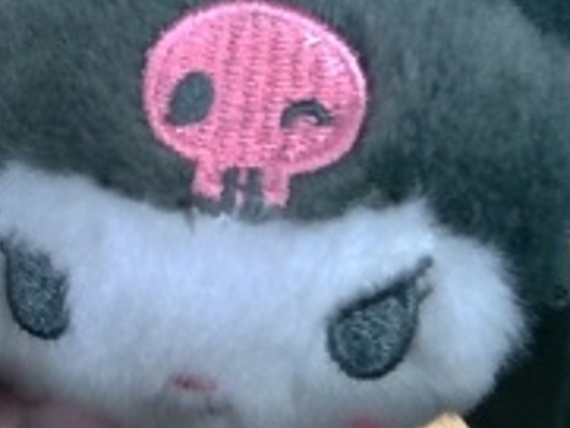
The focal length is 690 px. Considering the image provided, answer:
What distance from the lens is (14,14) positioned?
0.056 metres

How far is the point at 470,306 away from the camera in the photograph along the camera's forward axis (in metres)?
0.072

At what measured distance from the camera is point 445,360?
2.86 inches

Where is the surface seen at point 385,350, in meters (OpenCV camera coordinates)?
(0.009, 0.013, 0.070)

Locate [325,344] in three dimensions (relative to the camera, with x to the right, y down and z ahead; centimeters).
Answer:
(0.4, 1.2, 6.8)

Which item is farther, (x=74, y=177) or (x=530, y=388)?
(x=530, y=388)

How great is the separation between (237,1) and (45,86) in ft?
0.060

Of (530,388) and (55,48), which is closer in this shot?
(55,48)

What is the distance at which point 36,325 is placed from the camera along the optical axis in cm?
6.5

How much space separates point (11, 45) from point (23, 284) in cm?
2.3

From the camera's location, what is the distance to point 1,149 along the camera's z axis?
0.196 ft

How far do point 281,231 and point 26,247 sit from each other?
24mm

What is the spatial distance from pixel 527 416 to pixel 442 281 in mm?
26

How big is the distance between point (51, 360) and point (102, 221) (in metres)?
0.016

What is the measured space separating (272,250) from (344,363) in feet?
0.046

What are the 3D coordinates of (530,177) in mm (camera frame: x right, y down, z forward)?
(22, -3, 67)

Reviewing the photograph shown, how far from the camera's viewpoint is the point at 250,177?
2.40 inches

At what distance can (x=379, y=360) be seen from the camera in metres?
0.070

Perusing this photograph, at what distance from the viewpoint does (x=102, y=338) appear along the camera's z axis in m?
0.065

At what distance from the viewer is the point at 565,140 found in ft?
0.223

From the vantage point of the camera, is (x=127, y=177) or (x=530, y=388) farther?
(x=530, y=388)
